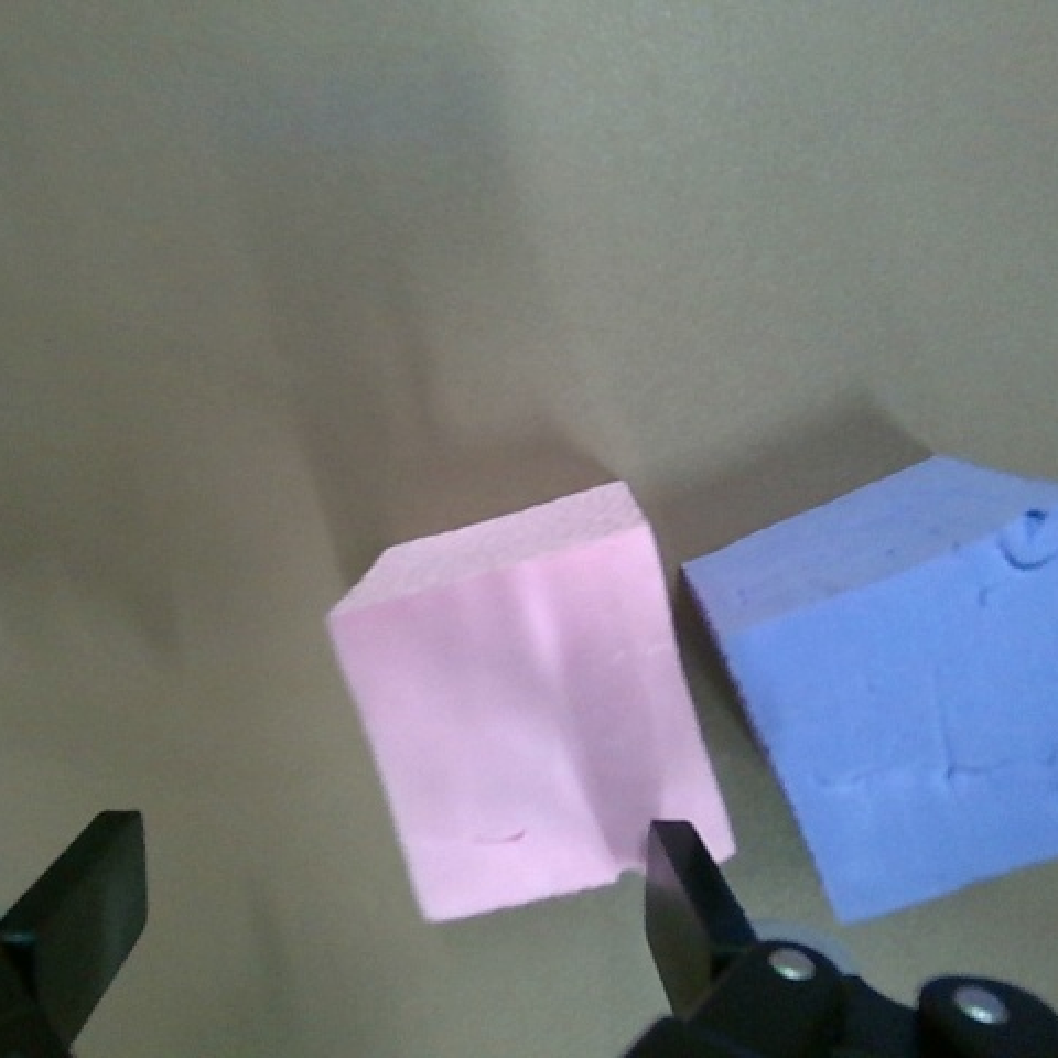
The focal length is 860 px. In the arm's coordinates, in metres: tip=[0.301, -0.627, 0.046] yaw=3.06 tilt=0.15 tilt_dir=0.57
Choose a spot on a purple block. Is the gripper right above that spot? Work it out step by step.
Purple block: at (942, 686)
Spot straight below the gripper: (398, 861)
Error right in the picture ≈ 0.093 m
Error up in the picture ≈ 0.040 m
Picture right, in the arm's axes = (cos(yaw), sin(yaw)) = (cos(3.06), sin(3.06)) = (-0.997, 0.082)
Picture up, in the arm's axes = (-sin(yaw), cos(yaw)) = (-0.082, -0.997)
Move = error right × picture right + error up × picture up = 0.093 × (-0.997, 0.082) + 0.040 × (-0.082, -0.997) = (-0.096, -0.032) m
New position = tip + move = (0.301, -0.627) + (-0.096, -0.032) = (0.205, -0.659) m
Length of the move = √((-0.096)² + (-0.032)²) = 0.101 m
Lined up (within 0.02 m)? 0.101 ≥ 0.02, so no
